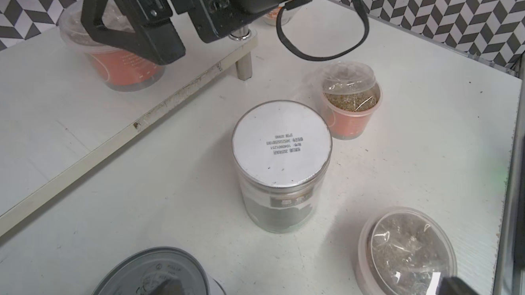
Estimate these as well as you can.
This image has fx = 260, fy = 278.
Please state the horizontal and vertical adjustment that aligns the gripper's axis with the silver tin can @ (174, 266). 82 mm to the left, 68 mm down
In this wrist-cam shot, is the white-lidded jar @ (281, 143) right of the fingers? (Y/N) N
